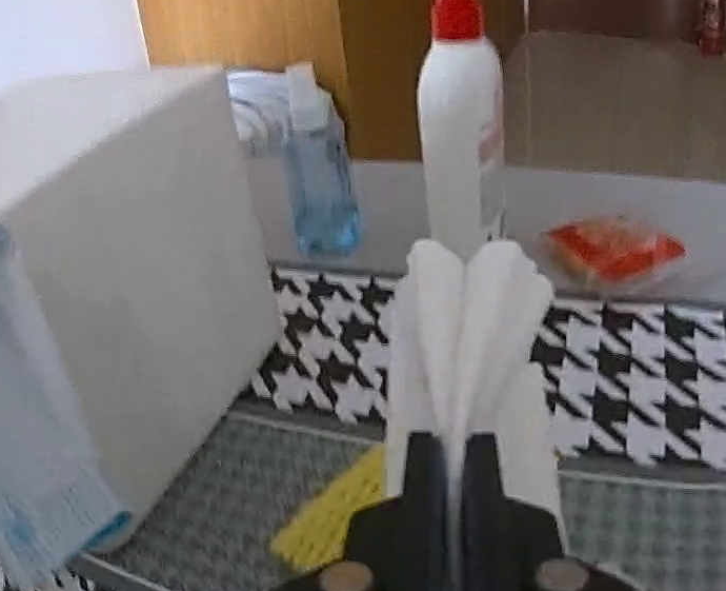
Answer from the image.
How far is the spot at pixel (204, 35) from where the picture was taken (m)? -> 1.523 m.
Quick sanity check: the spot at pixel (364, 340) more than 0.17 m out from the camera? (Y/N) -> Y.
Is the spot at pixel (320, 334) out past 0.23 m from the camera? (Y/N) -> Y.
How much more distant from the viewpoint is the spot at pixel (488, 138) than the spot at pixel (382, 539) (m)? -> 0.245 m.
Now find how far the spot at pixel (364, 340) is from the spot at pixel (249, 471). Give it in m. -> 0.104 m.
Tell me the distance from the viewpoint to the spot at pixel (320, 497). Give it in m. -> 0.262 m.
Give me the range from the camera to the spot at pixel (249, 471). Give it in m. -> 0.300 m.
